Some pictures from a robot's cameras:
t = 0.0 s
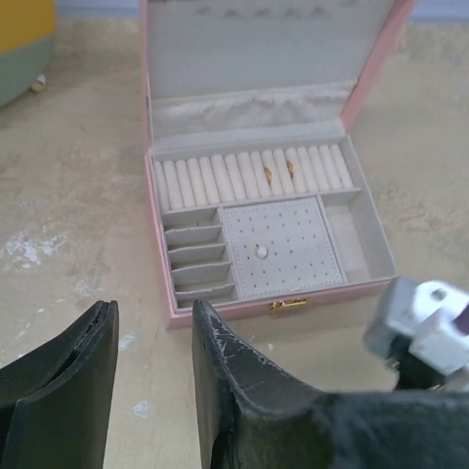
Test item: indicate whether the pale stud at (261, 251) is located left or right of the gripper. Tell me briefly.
Should be right.

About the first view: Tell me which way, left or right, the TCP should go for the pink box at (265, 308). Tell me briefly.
Right, no doubt.

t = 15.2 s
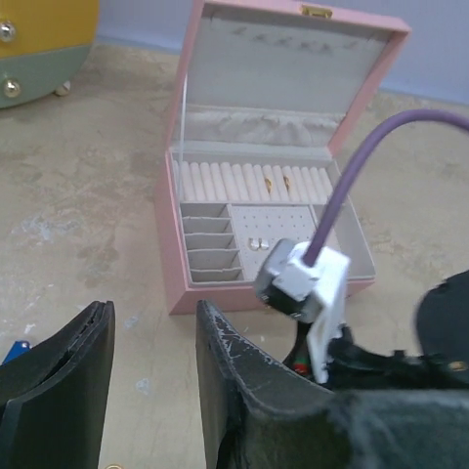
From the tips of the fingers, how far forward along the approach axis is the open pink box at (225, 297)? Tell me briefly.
Something like 0.174 meters.

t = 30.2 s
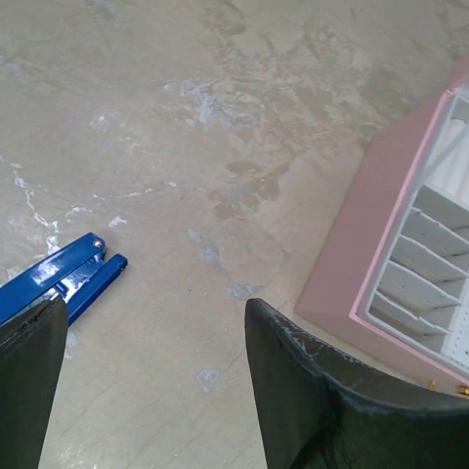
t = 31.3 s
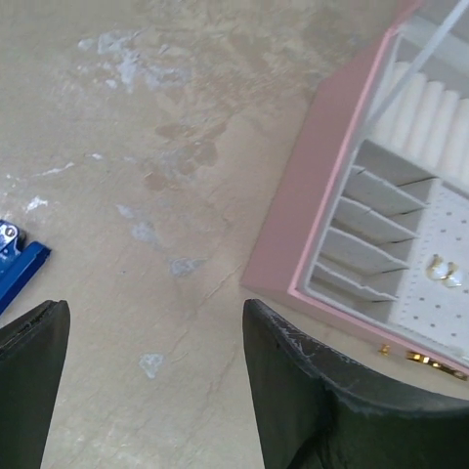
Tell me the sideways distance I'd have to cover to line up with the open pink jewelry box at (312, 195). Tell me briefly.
About 0.089 meters right.

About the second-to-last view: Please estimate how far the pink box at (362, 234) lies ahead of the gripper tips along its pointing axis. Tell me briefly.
0.112 meters forward.

